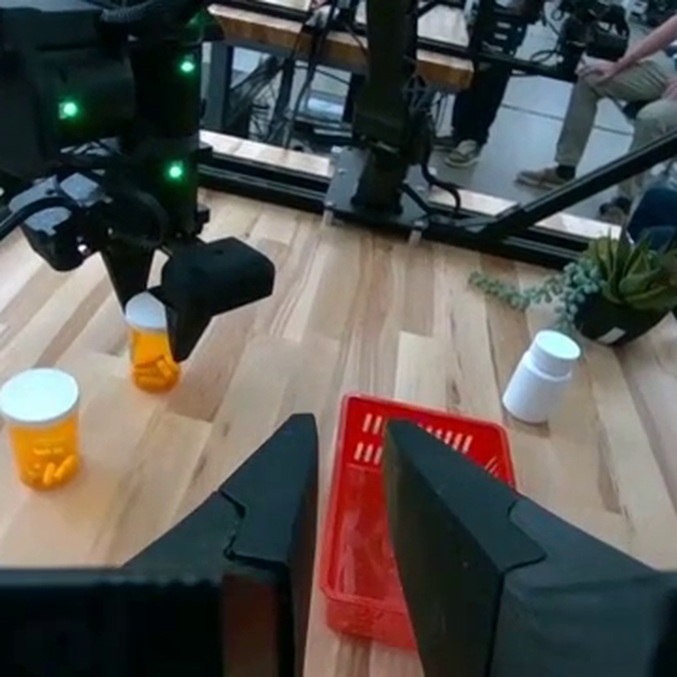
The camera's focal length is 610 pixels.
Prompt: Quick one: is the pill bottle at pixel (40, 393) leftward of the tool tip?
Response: Yep

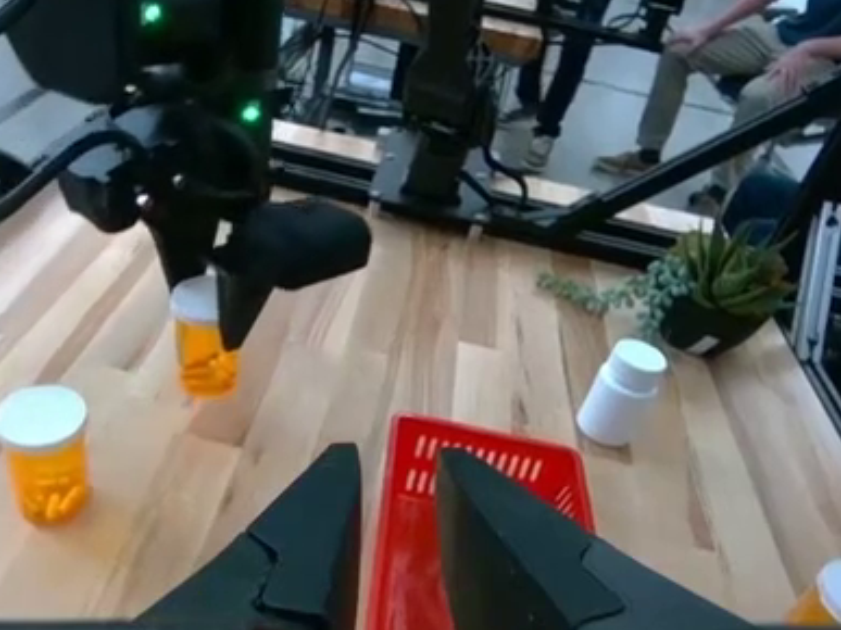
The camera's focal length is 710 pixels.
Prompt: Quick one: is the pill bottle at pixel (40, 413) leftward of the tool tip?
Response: Yep

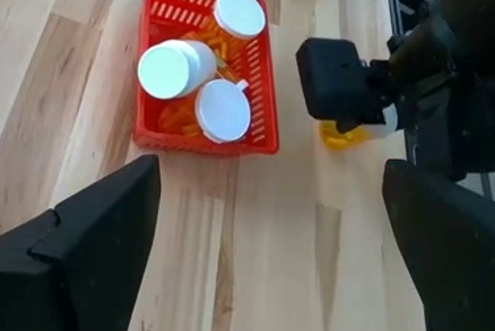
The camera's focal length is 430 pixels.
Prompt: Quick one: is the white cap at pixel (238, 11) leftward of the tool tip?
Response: Yep

